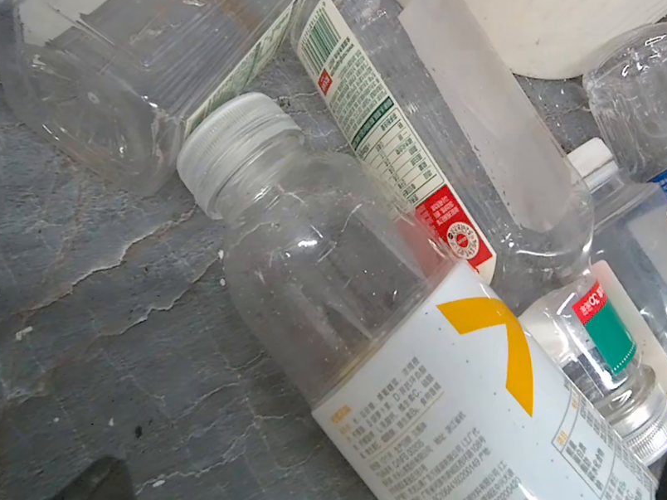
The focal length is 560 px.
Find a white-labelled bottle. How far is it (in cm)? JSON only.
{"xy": [513, 486], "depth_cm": 14.5}
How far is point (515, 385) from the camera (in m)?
0.155
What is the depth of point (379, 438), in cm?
15.1
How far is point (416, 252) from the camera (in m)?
0.169
